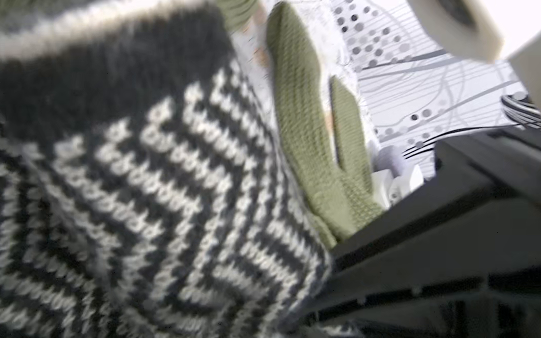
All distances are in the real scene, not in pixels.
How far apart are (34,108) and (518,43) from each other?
96 mm

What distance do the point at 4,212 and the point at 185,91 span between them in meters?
0.06

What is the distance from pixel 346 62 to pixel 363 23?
0.13 m

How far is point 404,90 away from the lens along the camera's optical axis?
25.50 inches

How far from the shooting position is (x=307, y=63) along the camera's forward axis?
1.086ft

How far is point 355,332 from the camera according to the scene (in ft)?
0.44

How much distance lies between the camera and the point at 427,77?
0.63 m

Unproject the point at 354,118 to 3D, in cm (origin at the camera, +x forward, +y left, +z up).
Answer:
(49.8, -10.5, 6.5)

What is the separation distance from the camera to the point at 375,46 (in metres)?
0.64

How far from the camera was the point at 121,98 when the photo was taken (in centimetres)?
6.0

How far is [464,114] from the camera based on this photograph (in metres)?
0.63

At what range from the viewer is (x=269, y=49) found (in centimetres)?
32.5

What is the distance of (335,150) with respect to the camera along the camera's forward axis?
426 millimetres

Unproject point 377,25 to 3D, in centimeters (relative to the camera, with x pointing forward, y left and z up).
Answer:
(63.4, -17.1, 23.1)

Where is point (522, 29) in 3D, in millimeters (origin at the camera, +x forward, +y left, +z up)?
(81, -48, 26)
